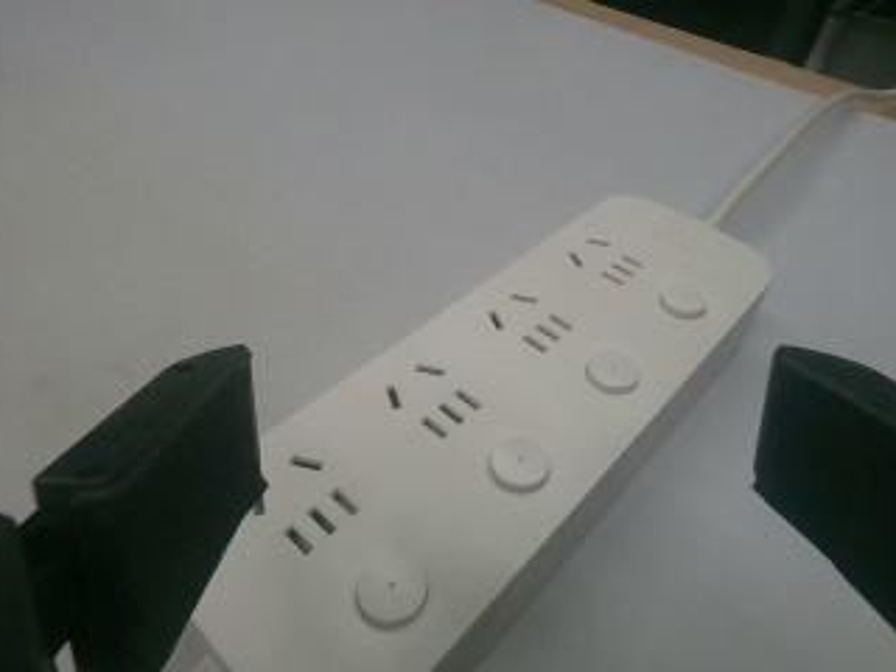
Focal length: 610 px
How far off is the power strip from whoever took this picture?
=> 146 mm
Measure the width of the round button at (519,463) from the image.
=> 14 mm
